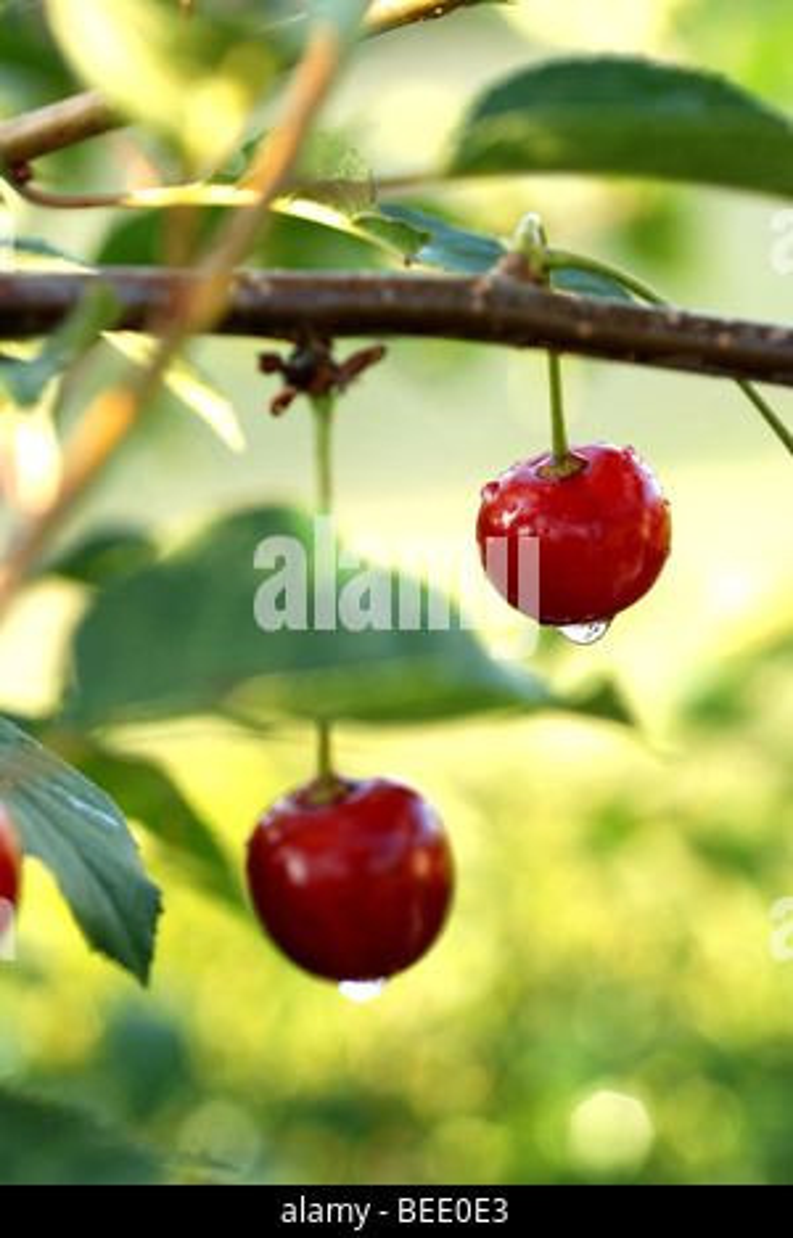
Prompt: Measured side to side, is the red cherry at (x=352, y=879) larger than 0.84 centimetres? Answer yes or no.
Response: Yes

